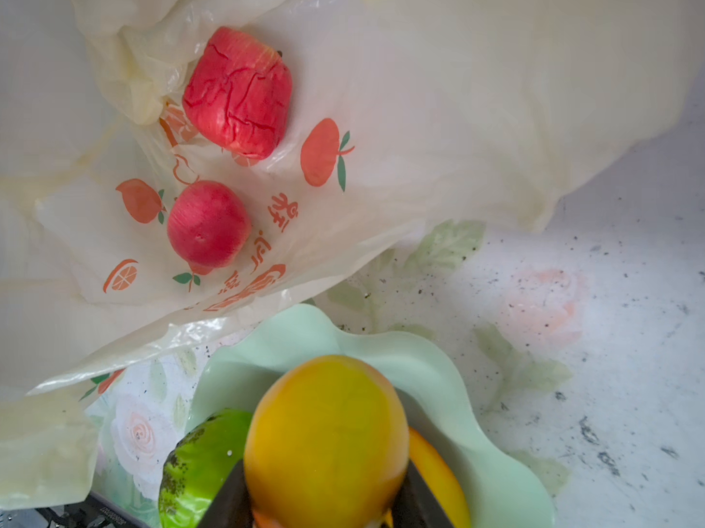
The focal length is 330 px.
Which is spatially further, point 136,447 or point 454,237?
point 136,447

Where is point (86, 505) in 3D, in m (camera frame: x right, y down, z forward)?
(-0.337, 0.285, 0.358)

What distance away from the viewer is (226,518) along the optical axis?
64mm

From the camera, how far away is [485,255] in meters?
0.206

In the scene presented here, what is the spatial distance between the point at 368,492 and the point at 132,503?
1.404 ft

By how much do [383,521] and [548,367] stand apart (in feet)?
0.506

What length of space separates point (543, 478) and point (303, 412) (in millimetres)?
193

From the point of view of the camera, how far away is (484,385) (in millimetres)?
205

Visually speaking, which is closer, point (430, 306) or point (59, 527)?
point (430, 306)

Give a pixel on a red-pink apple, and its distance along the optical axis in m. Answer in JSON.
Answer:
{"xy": [207, 225], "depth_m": 0.223}

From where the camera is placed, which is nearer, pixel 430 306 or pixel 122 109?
pixel 430 306

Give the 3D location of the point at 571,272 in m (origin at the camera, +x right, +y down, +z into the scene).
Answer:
(0.119, 0.005, 0.191)

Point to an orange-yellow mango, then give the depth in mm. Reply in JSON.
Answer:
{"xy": [326, 445], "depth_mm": 69}

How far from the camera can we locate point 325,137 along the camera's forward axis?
24.1 cm

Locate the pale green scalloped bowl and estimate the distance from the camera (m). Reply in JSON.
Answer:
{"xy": [500, 460], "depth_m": 0.146}

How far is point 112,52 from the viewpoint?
0.220 m

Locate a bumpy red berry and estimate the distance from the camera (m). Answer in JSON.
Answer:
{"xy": [238, 91], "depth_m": 0.202}

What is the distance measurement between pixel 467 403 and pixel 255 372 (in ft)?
0.445

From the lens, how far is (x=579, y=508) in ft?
0.615

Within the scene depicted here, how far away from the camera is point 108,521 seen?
1.109 feet

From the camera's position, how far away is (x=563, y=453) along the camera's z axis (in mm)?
191
